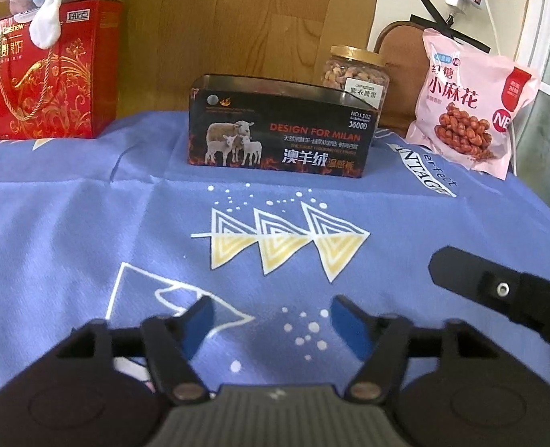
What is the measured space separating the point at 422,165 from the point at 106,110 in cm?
47.9

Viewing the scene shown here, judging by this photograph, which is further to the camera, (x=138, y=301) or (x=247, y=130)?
(x=247, y=130)

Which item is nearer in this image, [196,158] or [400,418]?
[400,418]

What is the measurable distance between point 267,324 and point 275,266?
0.049 meters

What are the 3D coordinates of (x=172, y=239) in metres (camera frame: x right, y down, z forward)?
(-0.075, 0.011, 0.209)

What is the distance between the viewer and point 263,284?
0.628 feet

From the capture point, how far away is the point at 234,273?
0.195 meters

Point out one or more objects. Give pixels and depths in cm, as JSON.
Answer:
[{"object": "pink snack bag", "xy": [470, 104], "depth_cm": 40.2}, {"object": "black box", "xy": [278, 133], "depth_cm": 29.7}]

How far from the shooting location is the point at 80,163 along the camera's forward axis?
0.883 feet

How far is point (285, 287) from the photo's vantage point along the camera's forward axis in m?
0.192

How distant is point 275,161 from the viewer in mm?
316

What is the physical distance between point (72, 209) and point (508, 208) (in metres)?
0.541

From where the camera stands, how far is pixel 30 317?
0.133 metres

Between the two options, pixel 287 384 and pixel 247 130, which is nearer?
pixel 287 384

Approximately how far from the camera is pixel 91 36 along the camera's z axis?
0.258m

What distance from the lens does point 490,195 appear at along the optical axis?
0.366 meters

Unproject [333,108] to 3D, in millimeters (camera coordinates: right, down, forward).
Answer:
(60, -119, 288)

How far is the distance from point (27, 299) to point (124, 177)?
0.497 ft
